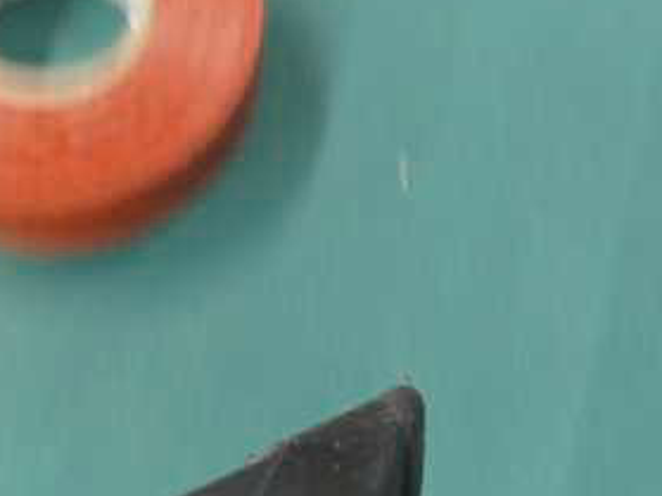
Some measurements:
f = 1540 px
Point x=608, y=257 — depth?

Its depth is about 27.1 cm.

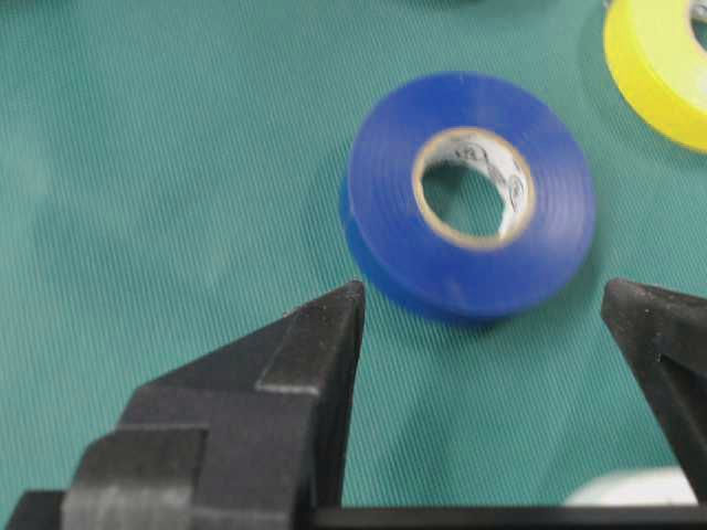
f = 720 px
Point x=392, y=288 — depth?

Its depth is about 21.1 cm.

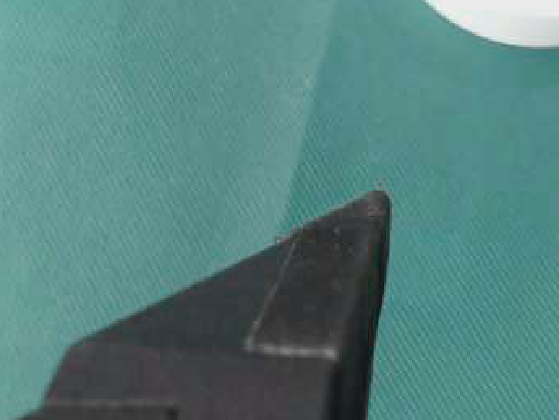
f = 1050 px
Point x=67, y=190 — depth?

Its depth is about 25.3 cm.

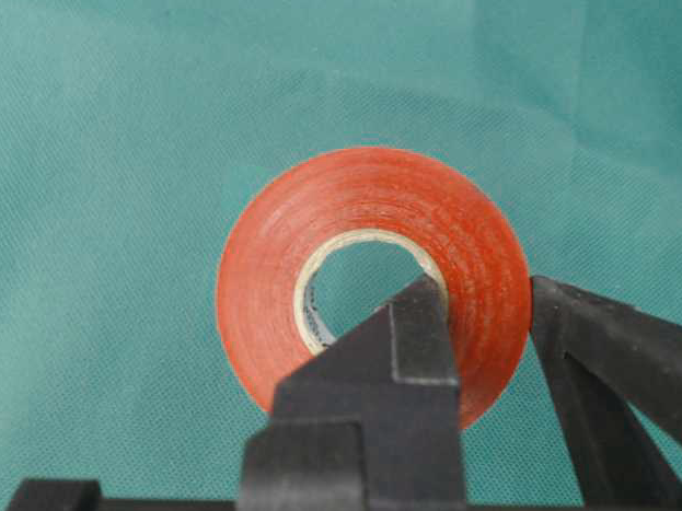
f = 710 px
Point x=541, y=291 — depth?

Its depth is about 15.3 cm.

